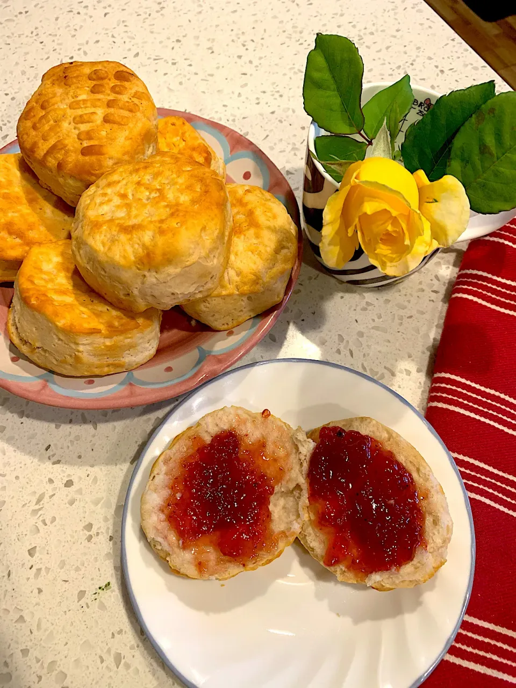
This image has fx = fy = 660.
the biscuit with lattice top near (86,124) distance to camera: 0.325 m.
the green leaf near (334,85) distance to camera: 0.294 m.
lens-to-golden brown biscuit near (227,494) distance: 0.319 m.
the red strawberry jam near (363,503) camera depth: 0.318 m.
